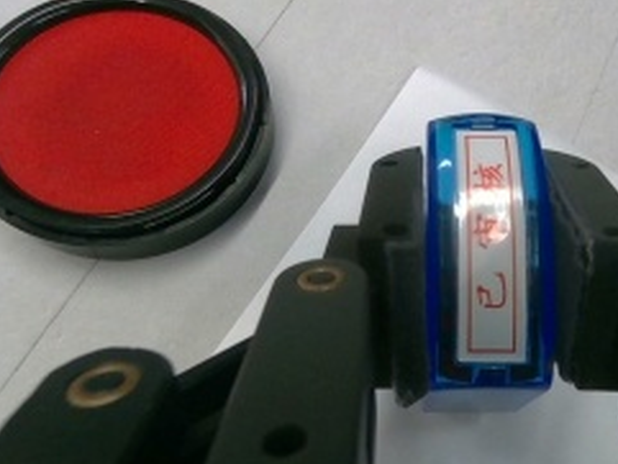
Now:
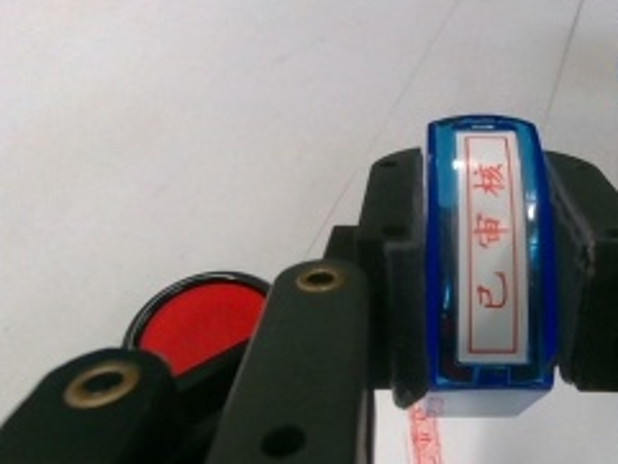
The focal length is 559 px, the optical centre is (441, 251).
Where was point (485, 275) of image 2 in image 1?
moved
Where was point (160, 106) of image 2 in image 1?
out of view
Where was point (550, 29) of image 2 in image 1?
out of view
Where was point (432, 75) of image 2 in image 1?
out of view
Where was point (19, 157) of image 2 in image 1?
out of view
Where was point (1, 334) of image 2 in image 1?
out of view
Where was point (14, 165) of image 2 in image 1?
out of view
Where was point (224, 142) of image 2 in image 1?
out of view
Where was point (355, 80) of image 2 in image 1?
out of view
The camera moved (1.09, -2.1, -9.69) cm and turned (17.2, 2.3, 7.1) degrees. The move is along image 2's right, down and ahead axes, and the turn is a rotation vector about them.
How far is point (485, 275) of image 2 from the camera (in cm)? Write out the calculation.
In image 1: it moved, so can't triangulate
Depth by eye ~ 8.3 cm
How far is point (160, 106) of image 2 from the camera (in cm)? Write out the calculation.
In image 1: out of view, so can't triangulate
Depth by eye ~ 32.3 cm
